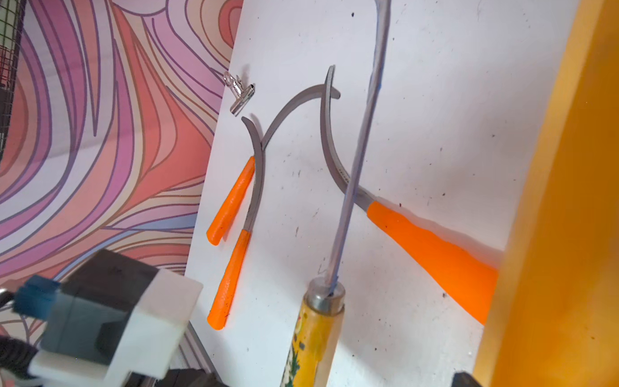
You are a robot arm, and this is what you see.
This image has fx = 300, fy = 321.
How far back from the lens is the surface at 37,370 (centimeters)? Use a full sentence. Measured from the camera, the surface at 37,370 is 11.6 cm away.
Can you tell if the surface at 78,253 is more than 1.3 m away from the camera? No
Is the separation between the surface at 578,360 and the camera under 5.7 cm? No
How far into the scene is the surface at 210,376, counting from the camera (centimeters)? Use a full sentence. The distance between the lens and the surface at 210,376 is 9.1 cm.
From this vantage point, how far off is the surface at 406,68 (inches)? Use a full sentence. The surface at 406,68 has a depth from the camera of 10.3 in.
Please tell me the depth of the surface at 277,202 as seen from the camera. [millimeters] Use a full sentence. The surface at 277,202 appears at a camera distance of 387 mm.
